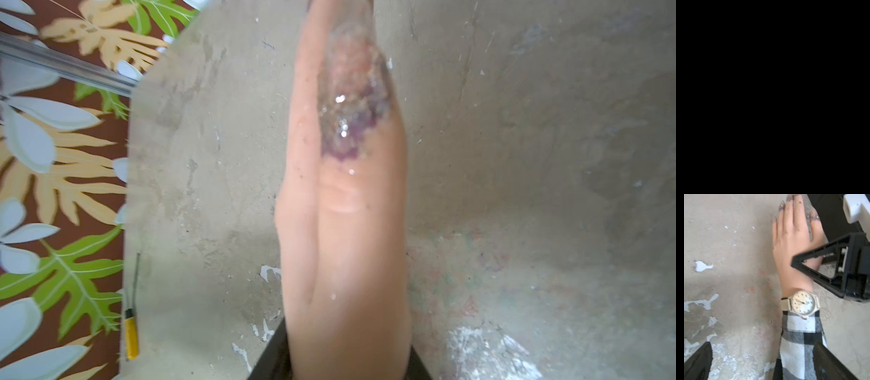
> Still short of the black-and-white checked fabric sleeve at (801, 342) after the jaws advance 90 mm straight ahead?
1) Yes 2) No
2)
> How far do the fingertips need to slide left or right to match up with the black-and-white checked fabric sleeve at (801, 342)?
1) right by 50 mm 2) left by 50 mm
1)
